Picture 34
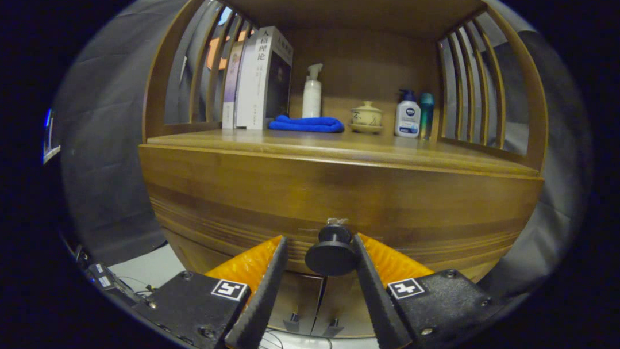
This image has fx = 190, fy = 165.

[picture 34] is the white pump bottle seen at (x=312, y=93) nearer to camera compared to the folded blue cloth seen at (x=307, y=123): No
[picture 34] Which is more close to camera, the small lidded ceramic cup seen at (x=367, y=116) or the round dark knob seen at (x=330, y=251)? The round dark knob
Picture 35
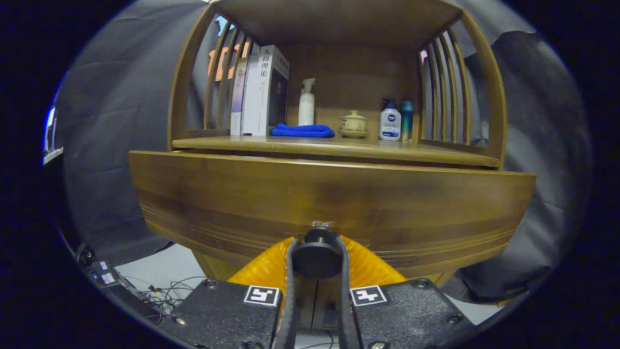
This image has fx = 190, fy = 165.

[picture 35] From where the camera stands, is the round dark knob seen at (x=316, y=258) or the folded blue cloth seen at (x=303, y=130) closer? The round dark knob
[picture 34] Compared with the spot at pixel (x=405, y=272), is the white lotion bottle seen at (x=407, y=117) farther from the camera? Yes
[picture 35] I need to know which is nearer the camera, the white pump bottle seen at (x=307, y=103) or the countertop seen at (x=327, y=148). The countertop
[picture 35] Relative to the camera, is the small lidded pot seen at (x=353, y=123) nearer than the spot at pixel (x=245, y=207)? No
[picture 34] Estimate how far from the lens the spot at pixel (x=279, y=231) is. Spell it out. Six inches
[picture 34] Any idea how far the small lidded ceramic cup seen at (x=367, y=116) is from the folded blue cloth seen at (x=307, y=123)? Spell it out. Five inches
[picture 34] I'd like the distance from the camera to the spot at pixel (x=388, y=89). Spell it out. Sixteen inches
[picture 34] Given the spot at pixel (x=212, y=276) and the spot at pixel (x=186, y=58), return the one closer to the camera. The spot at pixel (x=212, y=276)
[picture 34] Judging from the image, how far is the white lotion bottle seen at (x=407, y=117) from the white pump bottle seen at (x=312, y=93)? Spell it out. Ten inches
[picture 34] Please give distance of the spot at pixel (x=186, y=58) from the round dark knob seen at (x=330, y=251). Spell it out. Fifty inches
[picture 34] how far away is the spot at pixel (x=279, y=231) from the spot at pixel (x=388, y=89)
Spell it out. Eighteen inches
